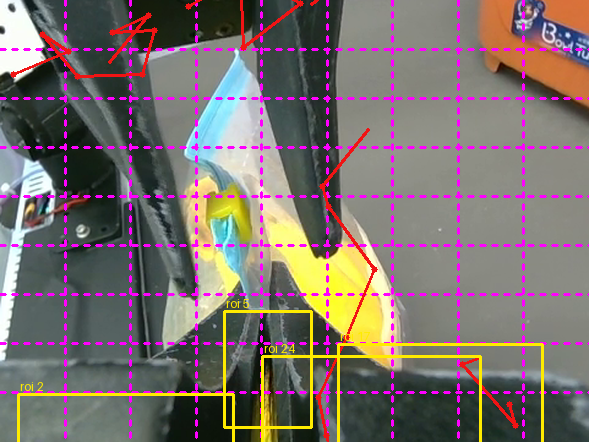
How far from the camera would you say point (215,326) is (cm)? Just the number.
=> 9.4
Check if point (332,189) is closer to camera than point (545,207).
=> Yes.
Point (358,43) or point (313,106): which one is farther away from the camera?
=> point (358,43)
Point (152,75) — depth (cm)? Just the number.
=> 66.1
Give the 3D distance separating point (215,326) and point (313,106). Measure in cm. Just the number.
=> 5.0
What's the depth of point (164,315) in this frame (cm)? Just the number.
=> 40.5
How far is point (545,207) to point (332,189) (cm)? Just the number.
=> 36.0
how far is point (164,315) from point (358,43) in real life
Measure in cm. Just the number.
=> 42.5
